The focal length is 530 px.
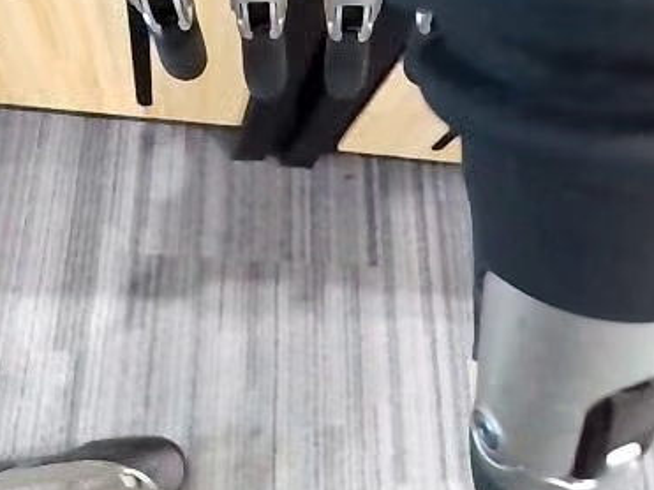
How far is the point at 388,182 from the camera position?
0.787 meters

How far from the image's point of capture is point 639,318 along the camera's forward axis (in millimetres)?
81

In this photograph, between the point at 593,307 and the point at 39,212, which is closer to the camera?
the point at 593,307

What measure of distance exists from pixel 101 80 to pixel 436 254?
0.497 m

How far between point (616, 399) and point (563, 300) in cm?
2.2

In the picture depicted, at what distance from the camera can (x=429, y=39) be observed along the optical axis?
77mm

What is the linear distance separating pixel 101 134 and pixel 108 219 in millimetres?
115

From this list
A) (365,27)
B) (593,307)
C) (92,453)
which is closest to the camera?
(593,307)

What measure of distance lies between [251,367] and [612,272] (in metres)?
0.612

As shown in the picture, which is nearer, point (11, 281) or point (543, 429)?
point (543, 429)

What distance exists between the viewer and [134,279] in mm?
644

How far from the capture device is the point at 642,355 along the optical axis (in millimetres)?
85

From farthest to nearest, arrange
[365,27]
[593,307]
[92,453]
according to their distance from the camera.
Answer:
[92,453]
[365,27]
[593,307]

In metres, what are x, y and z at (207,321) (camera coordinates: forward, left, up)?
(0.654, 0.147, -0.093)

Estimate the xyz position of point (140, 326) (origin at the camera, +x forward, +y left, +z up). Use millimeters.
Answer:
(629, 220, -95)

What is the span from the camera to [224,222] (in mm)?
696

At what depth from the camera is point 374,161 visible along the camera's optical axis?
2.587 feet

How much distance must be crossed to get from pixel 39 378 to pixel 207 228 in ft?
0.820

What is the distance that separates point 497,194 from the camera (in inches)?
3.12

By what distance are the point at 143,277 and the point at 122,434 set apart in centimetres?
17.6

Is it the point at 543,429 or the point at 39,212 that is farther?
the point at 39,212

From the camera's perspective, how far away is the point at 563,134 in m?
0.066

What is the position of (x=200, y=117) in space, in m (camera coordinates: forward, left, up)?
(0.690, 0.167, 0.169)
